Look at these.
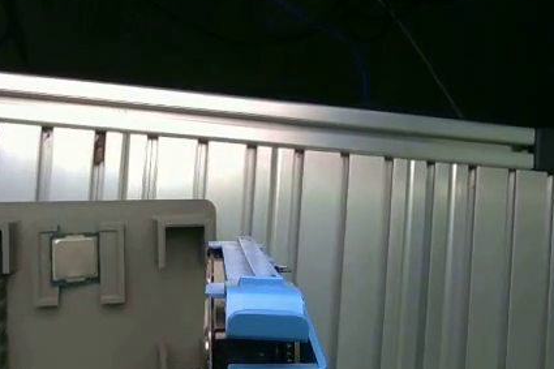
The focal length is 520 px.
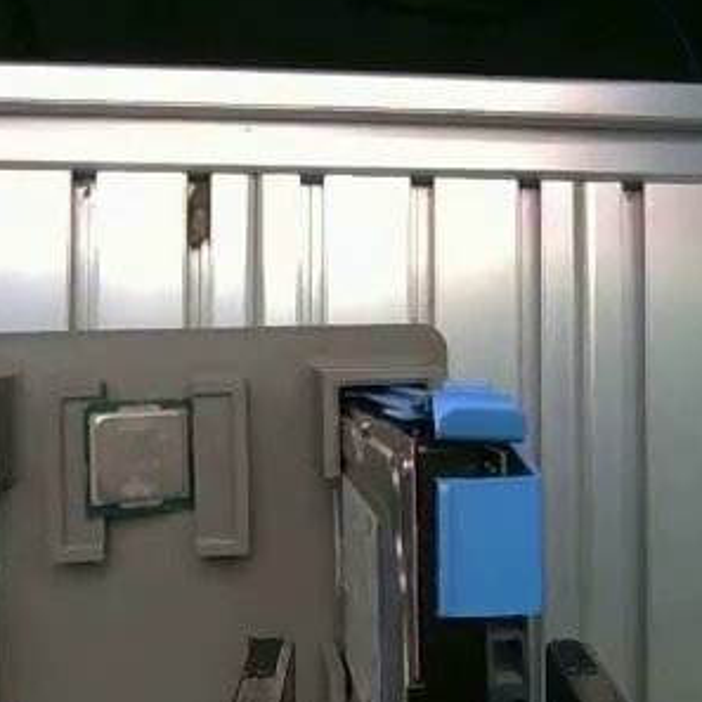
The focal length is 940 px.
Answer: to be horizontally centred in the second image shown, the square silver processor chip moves right.
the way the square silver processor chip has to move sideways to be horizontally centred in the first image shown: right.
